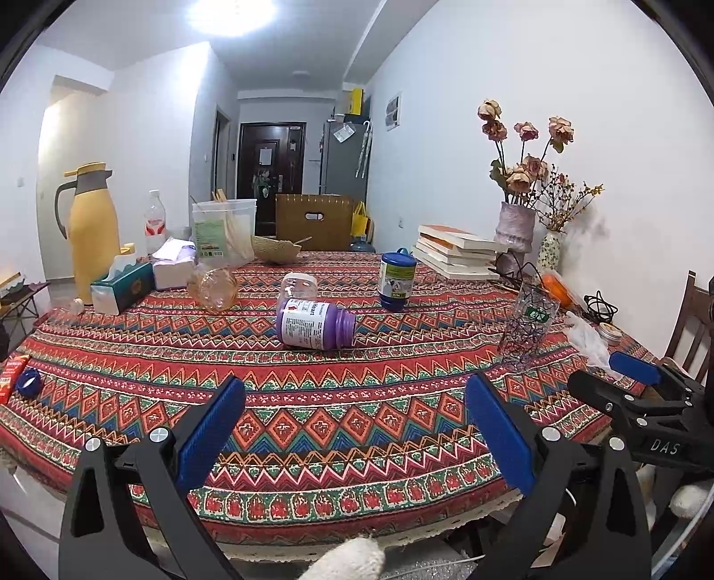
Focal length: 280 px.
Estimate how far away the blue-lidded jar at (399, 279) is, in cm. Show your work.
Physical size ≈ 5.9 cm
Endpoints: (378, 277), (412, 281)
Apparent size = √((412 − 378)² + (281 − 277)²) = 34 px
Depth = focal length × physical size / apparent size = 280 × 5.9 / 34 = 48.6 cm
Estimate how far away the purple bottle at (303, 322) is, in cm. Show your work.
Physical size ≈ 10.0 cm
Endpoints: (276, 319), (354, 330)
Apparent size = √((354 − 276)² + (330 − 319)²) = 79 px
Depth = focal length × physical size / apparent size = 280 × 10.0 / 79 = 35.4 cm
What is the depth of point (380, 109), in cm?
242.5
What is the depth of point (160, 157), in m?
1.975
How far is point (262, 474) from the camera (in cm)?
18.3
